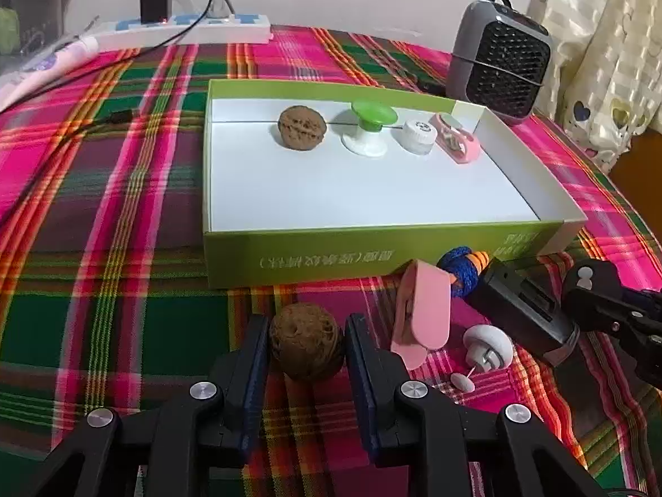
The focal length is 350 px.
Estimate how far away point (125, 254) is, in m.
0.152
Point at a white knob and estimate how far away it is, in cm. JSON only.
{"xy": [489, 349], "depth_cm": 12.5}
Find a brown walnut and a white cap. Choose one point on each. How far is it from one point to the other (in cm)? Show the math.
Brown walnut: at (307, 351), depth ~ 10.3 cm
White cap: at (419, 136), depth ~ 23.9 cm
Difference across the image ~ 13.8 cm
Depth difference = 23.9 - 10.3 = 13.6 cm
Total distance = sqrt(difference across the image**2 + depth difference**2) = sqrt(13.8**2 + 13.6**2) = 19.4 cm
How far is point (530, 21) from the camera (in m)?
0.256
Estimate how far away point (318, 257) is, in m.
0.142
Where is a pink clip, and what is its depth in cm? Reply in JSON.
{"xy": [422, 315], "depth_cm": 12.9}
